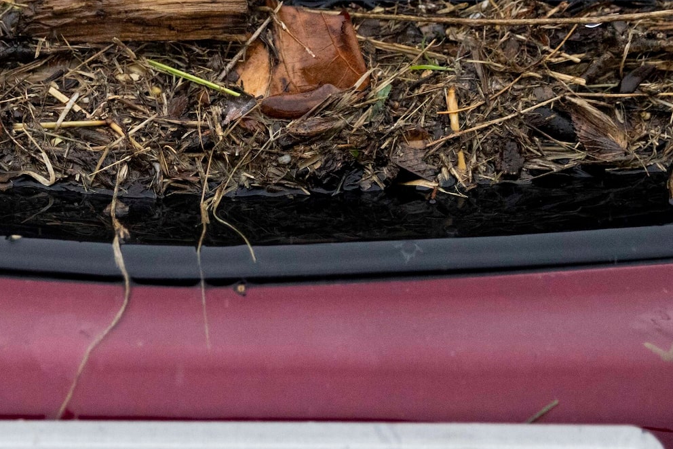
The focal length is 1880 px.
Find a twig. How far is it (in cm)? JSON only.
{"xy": [580, 20], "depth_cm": 61.2}
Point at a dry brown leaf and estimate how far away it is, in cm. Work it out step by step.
Position in the image: (303, 54)
Opposite edges: (236, 71), (360, 41)
Size in the image = sqrt((360 - 236)^2 + (71 - 41)^2) = 128 px
True size: about 4.2 cm
Distance from the camera = focal length * true size / size in the image = 1880 * 4.2 / 128 = 61.7 cm
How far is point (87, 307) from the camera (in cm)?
57.0
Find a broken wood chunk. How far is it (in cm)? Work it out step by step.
Position in the image: (144, 8)
Opposite edges: (26, 18), (247, 3)
Size in the image = sqrt((247 - 26)^2 + (18 - 3)^2) = 222 px
True size: about 7.2 cm
Distance from the camera = focal length * true size / size in the image = 1880 * 7.2 / 222 = 61.0 cm
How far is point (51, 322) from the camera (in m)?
0.568
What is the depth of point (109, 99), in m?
0.614
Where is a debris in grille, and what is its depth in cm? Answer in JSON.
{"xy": [182, 86], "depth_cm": 61.6}
